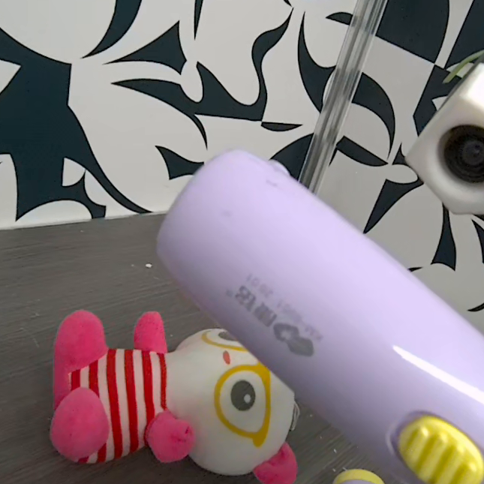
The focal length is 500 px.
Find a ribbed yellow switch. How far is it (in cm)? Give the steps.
Location: (443, 455)
Endpoints: (420, 478), (465, 433)
Apparent size = √((465 − 420)² + (478 − 433)²) = 64 px
True size ≈ 1.2 cm
Distance = focal length × true size ÷ apparent size = 500 × 1.2 ÷ 64 = 9.4 cm
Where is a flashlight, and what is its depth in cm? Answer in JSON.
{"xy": [365, 339], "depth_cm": 10.0}
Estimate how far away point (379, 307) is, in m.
0.102
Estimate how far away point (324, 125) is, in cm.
94.9
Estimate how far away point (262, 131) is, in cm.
85.4
